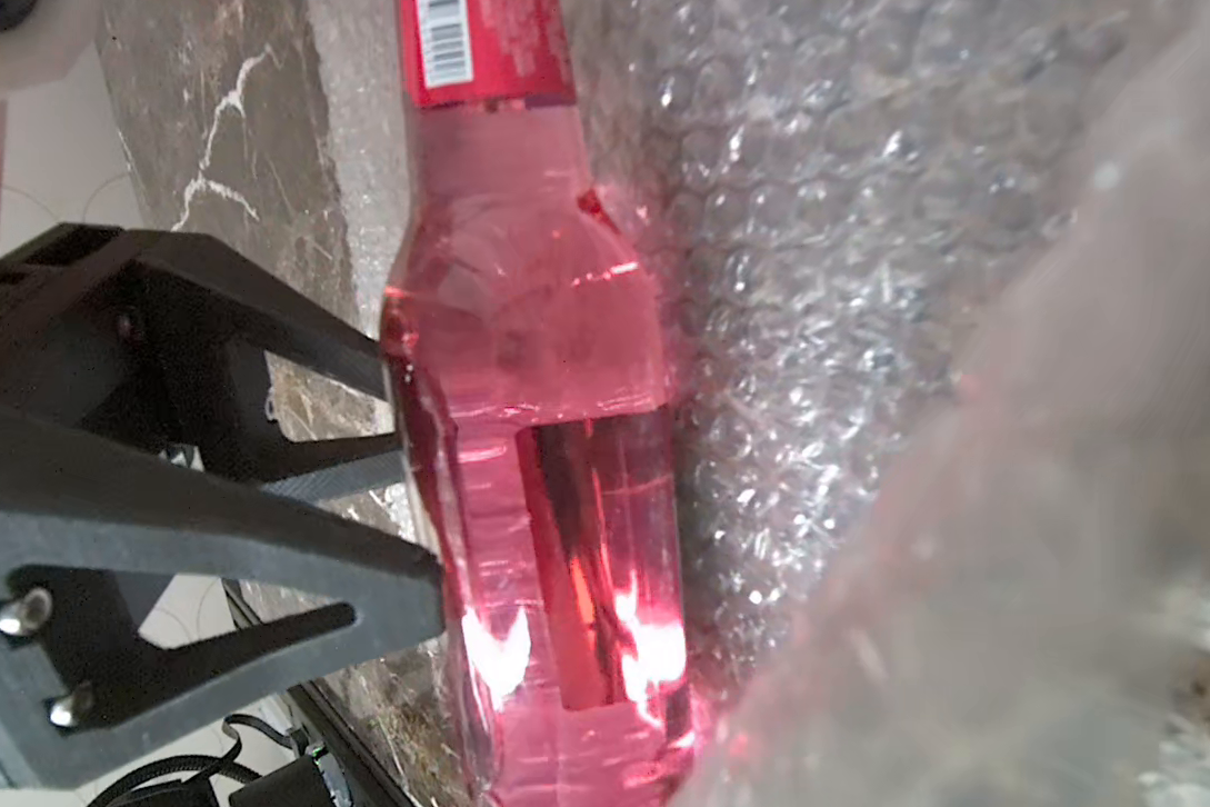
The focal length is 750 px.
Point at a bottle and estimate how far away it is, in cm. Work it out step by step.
Position in the image: (525, 345)
Endpoints: (393, 398), (668, 349)
Size in the image = sqrt((668 - 393)**2 + (398 - 349)**2) = 279 px
Real size ~ 5.0 cm
Depth = focal length * real size / size in the image = 750 * 5.0 / 279 = 13.4 cm
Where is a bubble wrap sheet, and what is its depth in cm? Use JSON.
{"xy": [1021, 71], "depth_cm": 9.5}
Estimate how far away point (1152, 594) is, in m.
0.099
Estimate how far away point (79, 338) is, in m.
0.144
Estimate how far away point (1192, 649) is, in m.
0.097
